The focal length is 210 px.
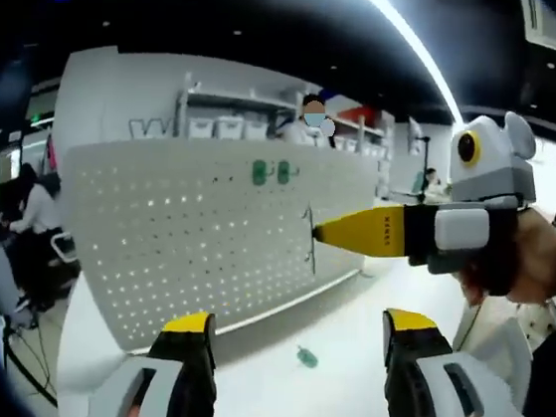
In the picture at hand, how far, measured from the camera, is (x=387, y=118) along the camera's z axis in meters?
4.296

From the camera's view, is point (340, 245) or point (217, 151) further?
point (217, 151)

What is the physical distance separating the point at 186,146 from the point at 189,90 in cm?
205.8

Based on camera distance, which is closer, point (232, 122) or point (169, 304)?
point (169, 304)

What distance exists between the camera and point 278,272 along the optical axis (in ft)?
1.425

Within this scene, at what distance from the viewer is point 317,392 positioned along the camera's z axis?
0.793 ft

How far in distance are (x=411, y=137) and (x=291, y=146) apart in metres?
2.041

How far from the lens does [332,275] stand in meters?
0.556

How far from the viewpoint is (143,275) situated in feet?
0.896

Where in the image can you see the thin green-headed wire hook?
(311, 253)

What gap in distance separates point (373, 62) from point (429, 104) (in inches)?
86.34

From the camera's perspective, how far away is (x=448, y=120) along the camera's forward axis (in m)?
3.641

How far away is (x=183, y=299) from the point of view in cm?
32.0

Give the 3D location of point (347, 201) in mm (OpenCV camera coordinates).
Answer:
(177, -18, 520)

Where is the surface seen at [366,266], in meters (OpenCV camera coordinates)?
(0.304, 0.199, 0.668)

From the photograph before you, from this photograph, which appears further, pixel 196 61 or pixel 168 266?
pixel 196 61

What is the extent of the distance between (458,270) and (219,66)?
10.686ft

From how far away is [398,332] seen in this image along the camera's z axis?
0.071 meters

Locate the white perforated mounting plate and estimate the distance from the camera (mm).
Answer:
(203, 239), 325 mm
